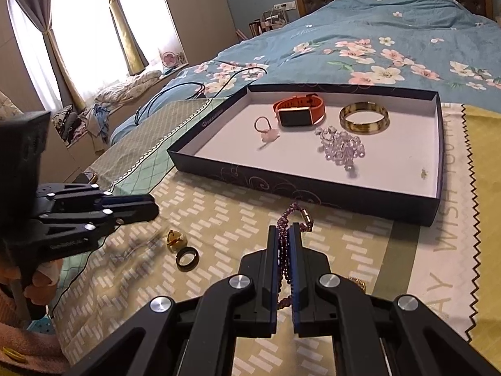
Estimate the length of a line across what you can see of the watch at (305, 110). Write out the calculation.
Actual span ≈ 6.3 cm
Opposite edges: (276, 115), (324, 107)
Apparent span = √((324 − 276)² + (115 − 107)²) = 49 px
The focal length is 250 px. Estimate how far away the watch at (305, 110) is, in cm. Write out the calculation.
Distance from the camera = focal length × actual span / apparent span = 250 × 6.3 / 49 = 32.1 cm
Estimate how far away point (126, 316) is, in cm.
15.9
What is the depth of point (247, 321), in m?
0.07
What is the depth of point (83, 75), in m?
1.73
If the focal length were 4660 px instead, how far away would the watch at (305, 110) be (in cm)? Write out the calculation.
Distance from the camera = focal length × actual span / apparent span = 4660 × 6.3 / 49 = 599.1 cm
